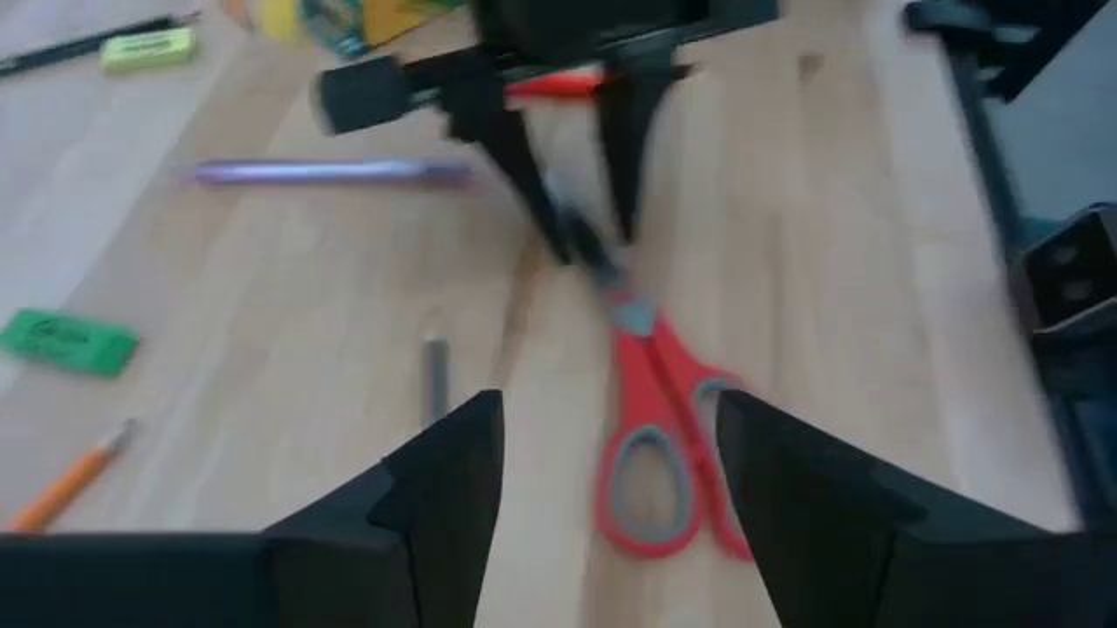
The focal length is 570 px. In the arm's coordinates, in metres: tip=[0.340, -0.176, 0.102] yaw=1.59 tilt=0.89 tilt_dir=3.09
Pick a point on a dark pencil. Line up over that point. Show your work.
Dark pencil: at (82, 46)
Going straight down, the gripper lands at: (565, 528)
Error right in the image ≈ -0.275 m
Error up in the image ≈ 0.257 m
Image right, in the arm's axes = (cos(yaw), sin(yaw)) = (cos(1.59), sin(1.59)) = (-0.019, 1.000)
Image up, in the arm's axes = (-sin(yaw), cos(yaw)) = (-1.000, -0.019)
Move = error right × image right + error up × image up = -0.275 × (-0.019, 1.000) + 0.257 × (-1.000, -0.019) = (-0.252, -0.280) m
Target = tip + move = (0.340, -0.176) + (-0.252, -0.280) = (0.088, -0.456) m
Distance to move = √((-0.252)² + (-0.280)²) = 0.377 m
Already lined up (within 0.02 m)? 0.377 ≥ 0.02, so no
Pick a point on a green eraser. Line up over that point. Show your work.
Green eraser: at (82, 346)
Going straight down, the gripper lands at: (565, 528)
Error right in the image ≈ -0.194 m
Error up in the image ≈ 0.066 m
Image right, in the arm's axes = (cos(yaw), sin(yaw)) = (cos(1.59), sin(1.59)) = (-0.019, 1.000)
Image up, in the arm's axes = (-sin(yaw), cos(yaw)) = (-1.000, -0.019)
Move = error right × image right + error up × image up = -0.194 × (-0.019, 1.000) + 0.066 × (-1.000, -0.019) = (-0.062, -0.195) m
Target = tip + move = (0.340, -0.176) + (-0.062, -0.195) = (0.278, -0.371) m
Distance to move = √((-0.062)² + (-0.195)²) = 0.205 m
Already lined up (within 0.02 m)? 0.205 ≥ 0.02, so no
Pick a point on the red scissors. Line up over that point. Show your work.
Red scissors: at (669, 381)
Going straight down, the gripper lands at: (565, 528)
Error right in the image ≈ 0.041 m
Error up in the image ≈ 0.055 m
Image right, in the arm's axes = (cos(yaw), sin(yaw)) = (cos(1.59), sin(1.59)) = (-0.019, 1.000)
Image up, in the arm's axes = (-sin(yaw), cos(yaw)) = (-1.000, -0.019)
Move = error right × image right + error up × image up = 0.041 × (-0.019, 1.000) + 0.055 × (-1.000, -0.019) = (-0.056, 0.040) m
Target = tip + move = (0.340, -0.176) + (-0.056, 0.040) = (0.284, -0.136) m
Distance to move = √((-0.056)² + 0.040²) = 0.069 m
Already lined up (within 0.02 m)? 0.069 ≥ 0.02, so no
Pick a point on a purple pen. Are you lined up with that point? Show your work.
Purple pen: at (262, 171)
Going straight down, the gripper lands at: (565, 528)
Error right in the image ≈ -0.150 m
Error up in the image ≈ 0.165 m
Image right, in the arm's axes = (cos(yaw), sin(yaw)) = (cos(1.59), sin(1.59)) = (-0.019, 1.000)
Image up, in the arm's axes = (-sin(yaw), cos(yaw)) = (-1.000, -0.019)
Move = error right × image right + error up × image up = -0.150 × (-0.019, 1.000) + 0.165 × (-1.000, -0.019) = (-0.162, -0.153) m
Target = tip + move = (0.340, -0.176) + (-0.162, -0.153) = (0.178, -0.329) m
Distance to move = √((-0.162)² + (-0.153)²) = 0.223 m
Lined up (within 0.02 m)? 0.223 ≥ 0.02, so no
